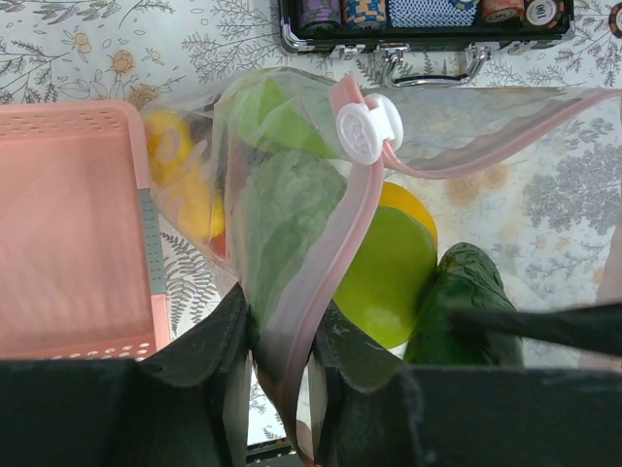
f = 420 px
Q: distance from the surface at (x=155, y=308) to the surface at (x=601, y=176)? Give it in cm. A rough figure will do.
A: Looks like 51 cm.
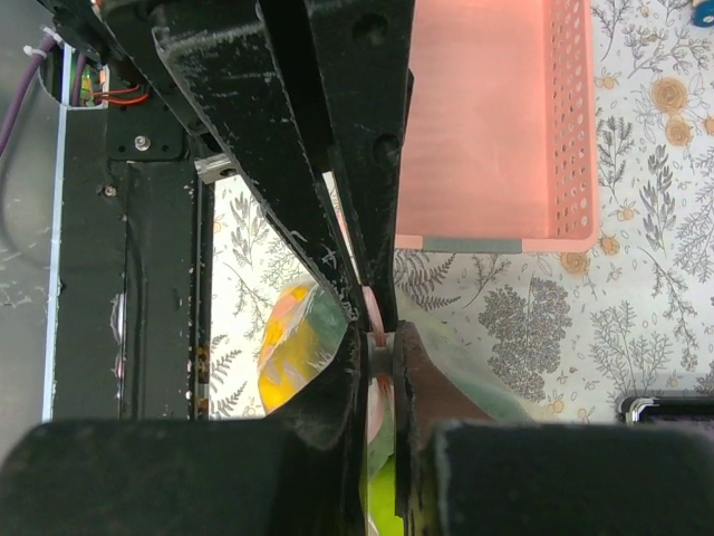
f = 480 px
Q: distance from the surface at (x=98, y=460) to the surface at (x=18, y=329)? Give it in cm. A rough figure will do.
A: Looks like 51 cm.
